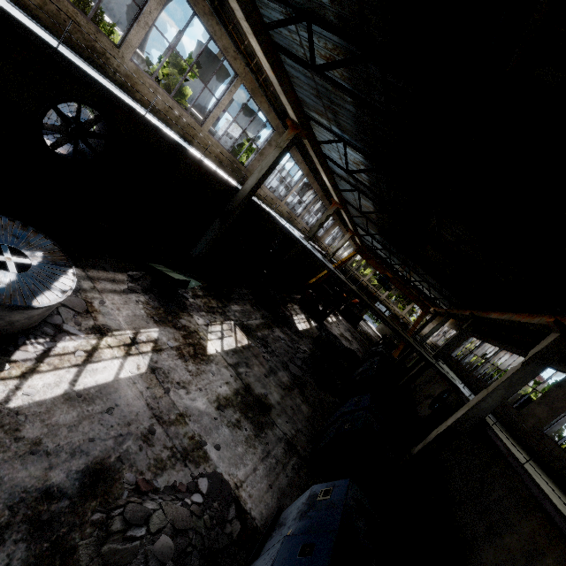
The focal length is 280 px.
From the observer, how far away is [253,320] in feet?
43.3

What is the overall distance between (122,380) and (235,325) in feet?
19.3

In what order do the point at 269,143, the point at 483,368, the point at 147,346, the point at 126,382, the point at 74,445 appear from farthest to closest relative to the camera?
1. the point at 483,368
2. the point at 269,143
3. the point at 147,346
4. the point at 126,382
5. the point at 74,445

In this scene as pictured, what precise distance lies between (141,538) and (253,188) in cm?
1211

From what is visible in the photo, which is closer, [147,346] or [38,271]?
[38,271]

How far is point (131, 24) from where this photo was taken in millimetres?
8586

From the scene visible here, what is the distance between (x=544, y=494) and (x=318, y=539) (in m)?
4.91

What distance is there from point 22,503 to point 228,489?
328 centimetres

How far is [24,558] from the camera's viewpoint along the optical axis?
10.4 feet

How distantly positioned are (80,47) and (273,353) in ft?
38.7

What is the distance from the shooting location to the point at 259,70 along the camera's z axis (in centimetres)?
1243

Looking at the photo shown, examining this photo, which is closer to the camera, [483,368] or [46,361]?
[46,361]

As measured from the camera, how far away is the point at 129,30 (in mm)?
8656

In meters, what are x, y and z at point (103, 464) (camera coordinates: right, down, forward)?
(-2.79, 2.83, 4.41)

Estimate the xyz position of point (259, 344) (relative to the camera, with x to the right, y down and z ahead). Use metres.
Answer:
(-0.97, 2.53, 11.66)

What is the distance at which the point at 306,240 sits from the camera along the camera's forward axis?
2238 centimetres

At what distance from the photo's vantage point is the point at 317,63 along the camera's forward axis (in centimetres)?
1065

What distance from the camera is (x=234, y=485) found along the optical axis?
18.8 ft

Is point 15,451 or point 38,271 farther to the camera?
point 38,271

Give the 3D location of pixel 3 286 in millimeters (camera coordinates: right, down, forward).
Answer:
(-4420, 63, 4469)

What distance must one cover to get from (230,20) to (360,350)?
2321 centimetres

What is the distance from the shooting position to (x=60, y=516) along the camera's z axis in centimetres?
363

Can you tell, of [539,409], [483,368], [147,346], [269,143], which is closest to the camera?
[147,346]
